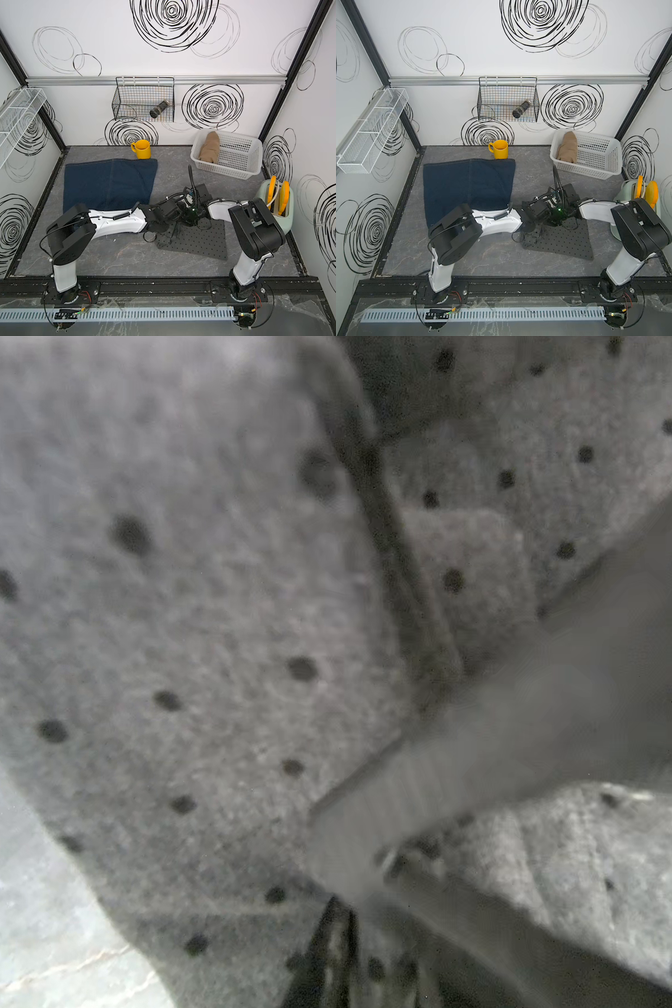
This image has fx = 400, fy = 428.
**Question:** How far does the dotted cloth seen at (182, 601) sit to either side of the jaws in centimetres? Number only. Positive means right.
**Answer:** -2.7

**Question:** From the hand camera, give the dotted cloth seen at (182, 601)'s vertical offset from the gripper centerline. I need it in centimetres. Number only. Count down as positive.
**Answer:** -7.2

